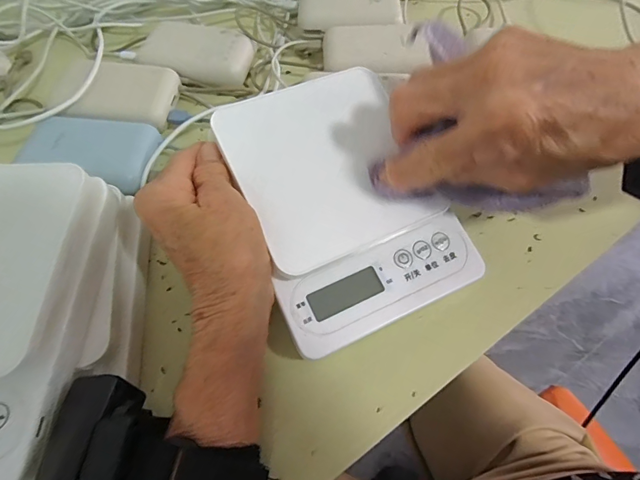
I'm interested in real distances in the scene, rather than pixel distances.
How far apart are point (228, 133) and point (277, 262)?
0.091 metres

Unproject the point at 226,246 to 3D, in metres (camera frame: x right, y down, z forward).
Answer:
(-0.048, 0.003, 0.197)

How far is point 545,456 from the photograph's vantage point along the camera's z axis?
401mm

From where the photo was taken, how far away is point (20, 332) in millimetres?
189

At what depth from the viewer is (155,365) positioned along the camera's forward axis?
9.61 inches

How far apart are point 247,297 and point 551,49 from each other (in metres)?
0.193

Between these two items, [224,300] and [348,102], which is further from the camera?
[348,102]

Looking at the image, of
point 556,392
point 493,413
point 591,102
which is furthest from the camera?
point 556,392

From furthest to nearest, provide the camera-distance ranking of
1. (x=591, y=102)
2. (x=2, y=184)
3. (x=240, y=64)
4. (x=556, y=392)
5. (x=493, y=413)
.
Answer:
(x=556, y=392), (x=493, y=413), (x=240, y=64), (x=2, y=184), (x=591, y=102)

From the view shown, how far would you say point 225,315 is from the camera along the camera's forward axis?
193 millimetres

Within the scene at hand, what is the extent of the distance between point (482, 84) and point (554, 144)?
4.3cm

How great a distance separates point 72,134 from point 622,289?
129.8 centimetres

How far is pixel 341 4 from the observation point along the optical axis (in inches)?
15.29

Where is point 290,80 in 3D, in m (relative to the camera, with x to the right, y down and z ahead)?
(-0.029, -0.155, 0.371)

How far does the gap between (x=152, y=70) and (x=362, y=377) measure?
1.017 ft

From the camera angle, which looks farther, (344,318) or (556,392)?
(556,392)

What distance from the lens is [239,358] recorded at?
194mm

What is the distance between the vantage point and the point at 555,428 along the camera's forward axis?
1.463ft

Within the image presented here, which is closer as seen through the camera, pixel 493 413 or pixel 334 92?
pixel 334 92

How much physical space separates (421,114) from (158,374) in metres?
0.222

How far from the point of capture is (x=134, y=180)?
0.291 meters

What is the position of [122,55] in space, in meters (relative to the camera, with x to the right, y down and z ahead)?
(-0.190, -0.177, 0.365)

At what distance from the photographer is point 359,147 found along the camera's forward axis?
0.833ft
